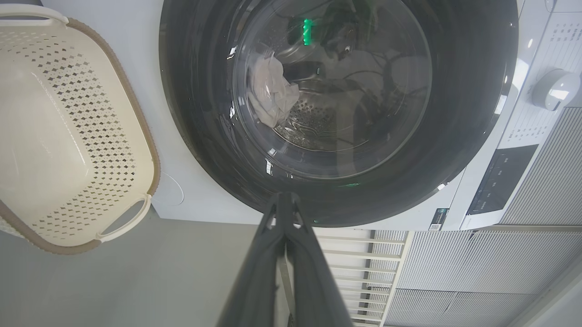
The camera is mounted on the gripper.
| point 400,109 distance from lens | 0.314 meters |
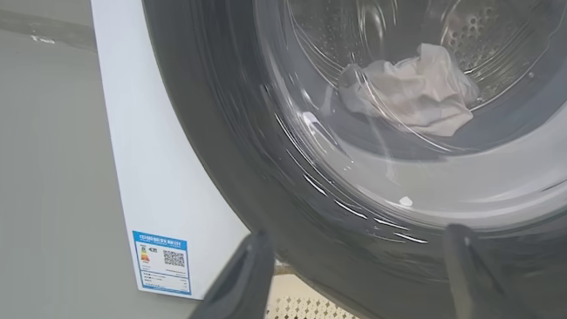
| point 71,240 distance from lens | 0.676 meters |
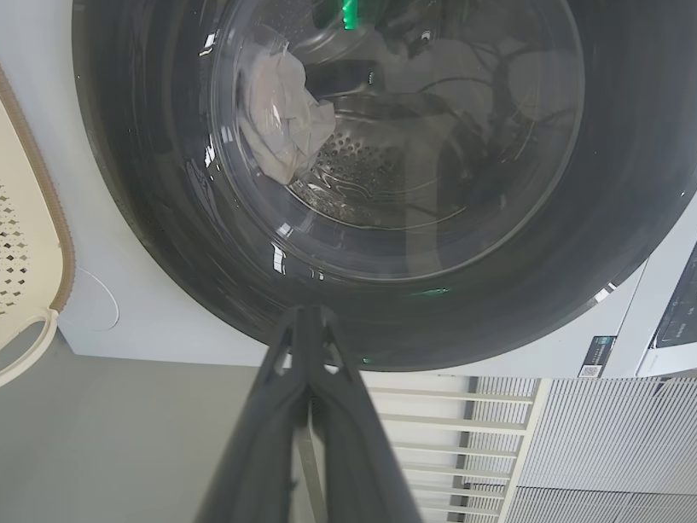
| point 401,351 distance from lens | 0.398 meters |
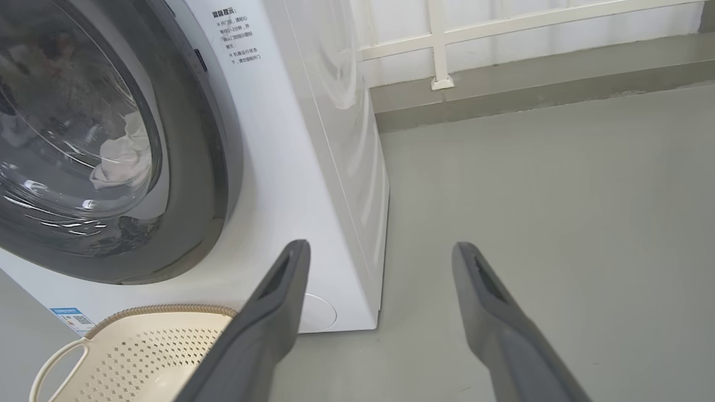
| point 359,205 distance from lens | 0.507 meters |
